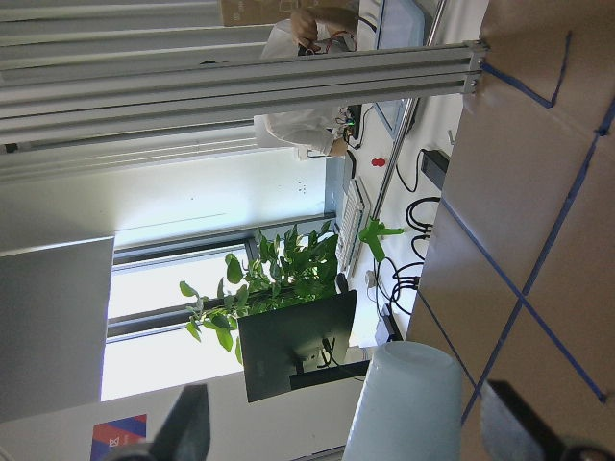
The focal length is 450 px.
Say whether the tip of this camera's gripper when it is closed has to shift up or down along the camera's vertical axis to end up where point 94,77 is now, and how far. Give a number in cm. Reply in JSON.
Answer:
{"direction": "up", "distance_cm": 22.8}

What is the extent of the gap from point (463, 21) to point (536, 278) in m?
0.454

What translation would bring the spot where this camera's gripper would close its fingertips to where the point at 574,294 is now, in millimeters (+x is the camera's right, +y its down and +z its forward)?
(296, 17, 358)

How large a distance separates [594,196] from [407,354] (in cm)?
44.1

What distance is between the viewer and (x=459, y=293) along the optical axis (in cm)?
77.5

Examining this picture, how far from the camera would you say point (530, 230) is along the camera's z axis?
0.574 meters

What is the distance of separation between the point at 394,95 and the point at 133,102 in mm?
327

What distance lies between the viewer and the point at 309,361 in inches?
51.55

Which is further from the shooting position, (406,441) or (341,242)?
(341,242)

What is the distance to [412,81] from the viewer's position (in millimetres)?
587

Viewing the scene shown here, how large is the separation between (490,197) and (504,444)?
1.857 feet

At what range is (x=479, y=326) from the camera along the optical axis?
28.87 inches

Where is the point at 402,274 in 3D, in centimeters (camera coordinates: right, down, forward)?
(23.7, 11.2, 114.5)

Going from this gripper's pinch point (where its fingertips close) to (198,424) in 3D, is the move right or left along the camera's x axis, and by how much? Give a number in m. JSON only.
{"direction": "left", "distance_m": 0.045}

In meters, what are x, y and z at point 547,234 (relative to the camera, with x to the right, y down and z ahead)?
(0.291, 0.005, 0.547)

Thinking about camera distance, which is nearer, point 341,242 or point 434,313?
point 434,313

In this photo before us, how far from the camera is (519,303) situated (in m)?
0.621

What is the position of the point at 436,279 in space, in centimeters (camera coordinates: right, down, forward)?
(24.2, 9.4, 85.1)

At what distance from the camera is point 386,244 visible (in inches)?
50.46

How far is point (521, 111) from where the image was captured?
554 millimetres

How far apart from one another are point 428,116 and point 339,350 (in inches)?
28.43

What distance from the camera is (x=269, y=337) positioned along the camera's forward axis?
117.0cm

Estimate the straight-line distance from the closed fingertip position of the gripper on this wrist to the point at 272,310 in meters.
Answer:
0.956

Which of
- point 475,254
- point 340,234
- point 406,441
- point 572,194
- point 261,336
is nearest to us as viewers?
point 406,441

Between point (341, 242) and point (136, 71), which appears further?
point (341, 242)

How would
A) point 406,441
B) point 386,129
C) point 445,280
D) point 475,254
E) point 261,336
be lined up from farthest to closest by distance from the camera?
point 261,336 → point 386,129 → point 445,280 → point 475,254 → point 406,441

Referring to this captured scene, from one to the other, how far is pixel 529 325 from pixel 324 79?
1.400ft
